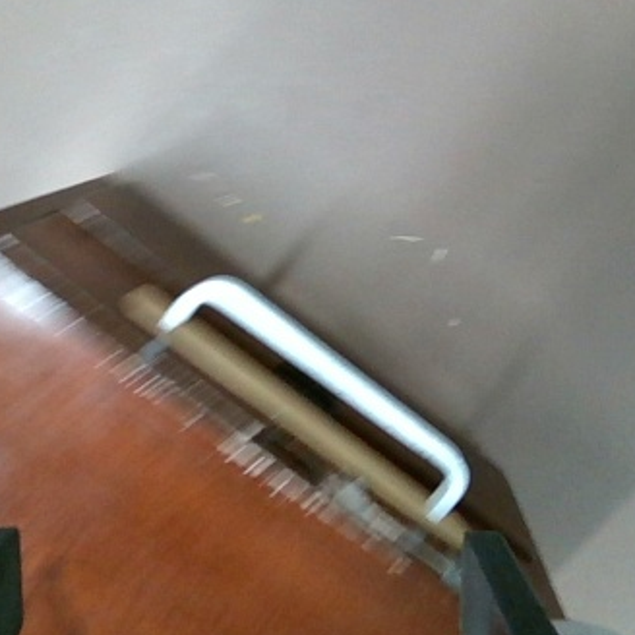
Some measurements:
How far is the handle at pixel (227, 295) in front of your fingers, counting only the gripper's forward direction? Roughly is fine. Say it as you would aloud. one hundred eighty-two millimetres
What lateral offset separates the handle at pixel (227, 295) from the gripper's fingertips? Roughly is fine. Say it as you would aloud. left nineteen millimetres
